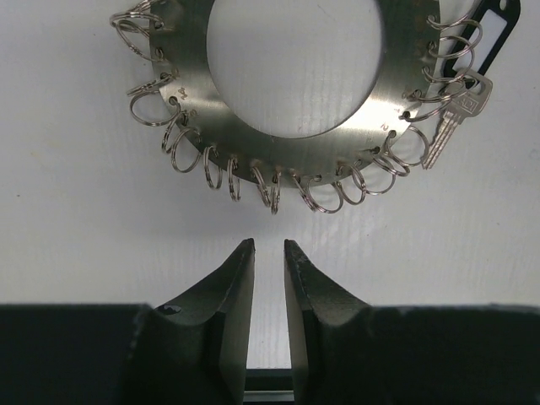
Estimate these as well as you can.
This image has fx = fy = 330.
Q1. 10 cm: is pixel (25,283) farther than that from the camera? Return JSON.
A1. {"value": true}

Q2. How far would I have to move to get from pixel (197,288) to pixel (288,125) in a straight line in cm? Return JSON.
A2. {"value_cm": 10.7}

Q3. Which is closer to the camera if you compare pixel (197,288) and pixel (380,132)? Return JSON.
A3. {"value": "pixel (197,288)"}

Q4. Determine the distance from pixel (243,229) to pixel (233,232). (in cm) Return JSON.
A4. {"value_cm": 0.6}

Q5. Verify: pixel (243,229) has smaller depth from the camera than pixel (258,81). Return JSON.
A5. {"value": false}

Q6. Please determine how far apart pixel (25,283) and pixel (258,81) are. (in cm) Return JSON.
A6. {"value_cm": 17.8}

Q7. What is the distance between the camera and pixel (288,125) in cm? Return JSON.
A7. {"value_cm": 16.9}

